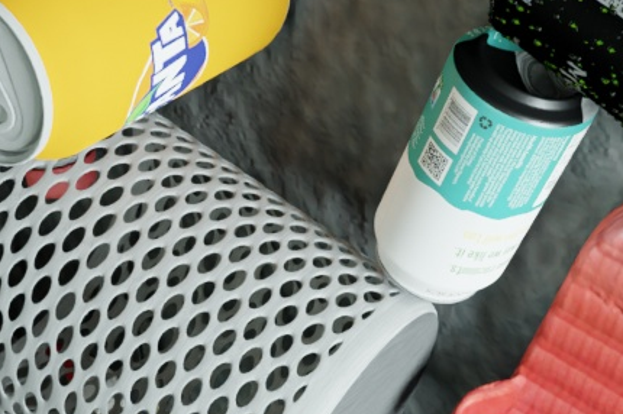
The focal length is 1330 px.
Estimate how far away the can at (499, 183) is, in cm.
49.4
